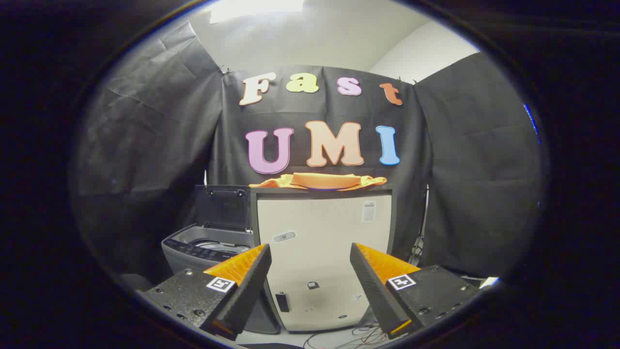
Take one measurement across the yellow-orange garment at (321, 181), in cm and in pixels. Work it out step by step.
True size ≈ 29.7 cm
Endpoints: (266, 180), (384, 183)
Size in pixels = √((384 - 266)² + (183 - 180)²) = 118 px
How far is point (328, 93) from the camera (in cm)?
92.8
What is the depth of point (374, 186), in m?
0.387
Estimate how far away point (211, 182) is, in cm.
77.6
